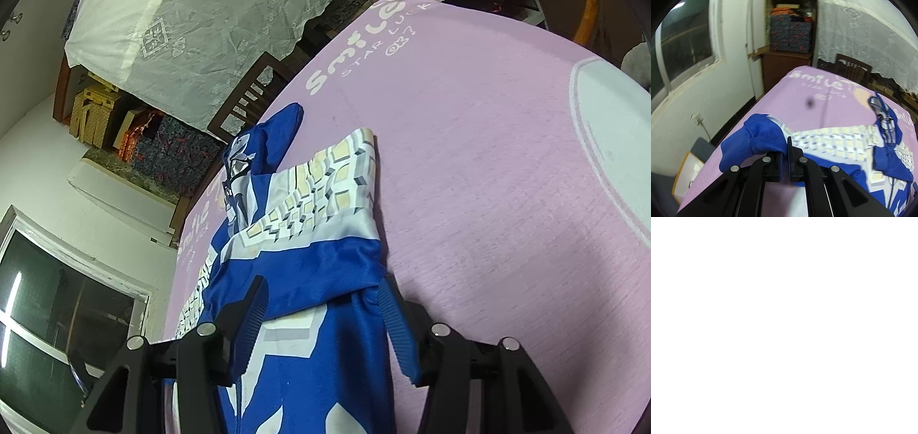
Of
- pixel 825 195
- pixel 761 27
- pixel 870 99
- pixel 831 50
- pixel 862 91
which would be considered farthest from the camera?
pixel 761 27

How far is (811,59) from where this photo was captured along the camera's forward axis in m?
1.038

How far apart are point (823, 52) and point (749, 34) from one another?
0.809m

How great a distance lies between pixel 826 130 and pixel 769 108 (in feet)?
0.579

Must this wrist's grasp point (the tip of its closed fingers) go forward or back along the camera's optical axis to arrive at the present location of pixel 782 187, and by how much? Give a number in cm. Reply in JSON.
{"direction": "forward", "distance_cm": 2.7}

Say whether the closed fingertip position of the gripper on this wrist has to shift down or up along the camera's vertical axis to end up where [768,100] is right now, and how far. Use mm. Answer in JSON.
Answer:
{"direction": "up", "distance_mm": 75}

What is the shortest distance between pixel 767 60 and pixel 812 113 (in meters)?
1.140

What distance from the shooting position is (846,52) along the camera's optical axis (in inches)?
28.01

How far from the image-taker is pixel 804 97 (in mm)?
351

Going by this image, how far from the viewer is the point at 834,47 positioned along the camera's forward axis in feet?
2.412

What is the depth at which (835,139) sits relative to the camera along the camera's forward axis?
0.760 feet

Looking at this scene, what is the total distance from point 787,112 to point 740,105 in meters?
1.067

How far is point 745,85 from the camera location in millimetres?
1166

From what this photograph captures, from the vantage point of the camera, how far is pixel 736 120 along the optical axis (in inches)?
47.87

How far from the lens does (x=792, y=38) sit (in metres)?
0.987

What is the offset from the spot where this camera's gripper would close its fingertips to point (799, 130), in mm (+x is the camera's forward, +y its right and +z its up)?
(122, 36, -9)

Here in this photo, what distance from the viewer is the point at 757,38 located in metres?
0.914

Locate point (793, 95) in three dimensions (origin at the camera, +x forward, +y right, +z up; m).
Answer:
(0.354, 0.029, 0.062)

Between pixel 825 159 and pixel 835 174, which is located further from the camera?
pixel 825 159

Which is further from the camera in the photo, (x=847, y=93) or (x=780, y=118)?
(x=847, y=93)

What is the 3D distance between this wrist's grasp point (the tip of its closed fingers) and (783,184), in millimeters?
105

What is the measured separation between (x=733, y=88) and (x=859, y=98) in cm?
111.9

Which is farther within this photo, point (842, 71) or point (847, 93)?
point (842, 71)

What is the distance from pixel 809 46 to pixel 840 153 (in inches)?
46.60

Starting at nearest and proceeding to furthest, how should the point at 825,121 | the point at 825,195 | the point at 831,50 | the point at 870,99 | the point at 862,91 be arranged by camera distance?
the point at 825,195, the point at 825,121, the point at 870,99, the point at 862,91, the point at 831,50

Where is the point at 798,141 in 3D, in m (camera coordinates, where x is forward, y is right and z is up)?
(0.231, 0.032, -0.064)

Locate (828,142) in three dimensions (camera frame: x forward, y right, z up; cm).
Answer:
(22.6, 10.6, -7.0)
